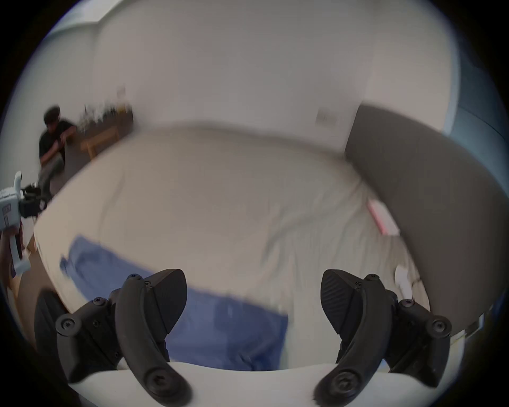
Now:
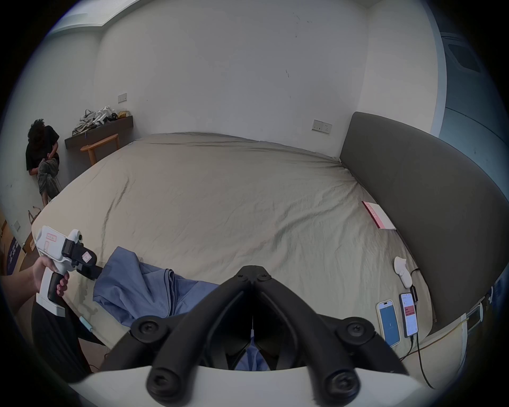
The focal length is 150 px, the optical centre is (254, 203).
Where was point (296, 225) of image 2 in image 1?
[292, 229]
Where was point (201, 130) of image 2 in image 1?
[201, 122]
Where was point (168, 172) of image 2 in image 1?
[164, 169]
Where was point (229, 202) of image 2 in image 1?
[222, 203]
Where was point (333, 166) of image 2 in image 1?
[337, 161]
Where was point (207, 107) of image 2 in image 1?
[207, 99]
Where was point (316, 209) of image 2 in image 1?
[315, 210]
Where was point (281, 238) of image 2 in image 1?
[274, 243]
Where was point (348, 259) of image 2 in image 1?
[345, 267]
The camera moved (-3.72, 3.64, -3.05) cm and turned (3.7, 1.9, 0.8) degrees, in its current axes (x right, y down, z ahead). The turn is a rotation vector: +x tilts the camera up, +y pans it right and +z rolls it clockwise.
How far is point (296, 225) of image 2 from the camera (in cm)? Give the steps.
In image 1: (292, 229)
Lens distortion: small
Corrected for the turn = (292, 229) rotated by (-3.7, -1.9, -0.8) degrees = (288, 238)
Disparity in y = 238 - 225 = 13 px
Pixels from centre = 238 - 203 = 35 px
Depth = (focal length × move down - pixels from centre × move ahead) / disparity = (150 × 3.64 - 35 × (-3.05)) / 13 = (546 - (-106.75)) / 13 = 652.75 / 13 = 50.2 cm
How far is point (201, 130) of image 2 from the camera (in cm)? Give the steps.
In image 1: (201, 122)
Lens distortion: too large to triangulate
Estimated depth ≈ 127.6 cm
